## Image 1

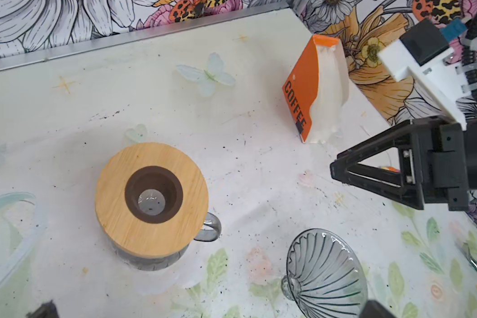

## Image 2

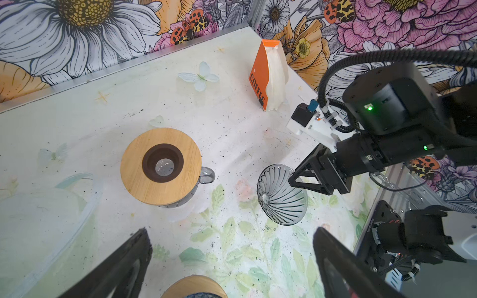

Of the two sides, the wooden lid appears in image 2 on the left.
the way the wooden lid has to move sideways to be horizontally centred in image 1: right.
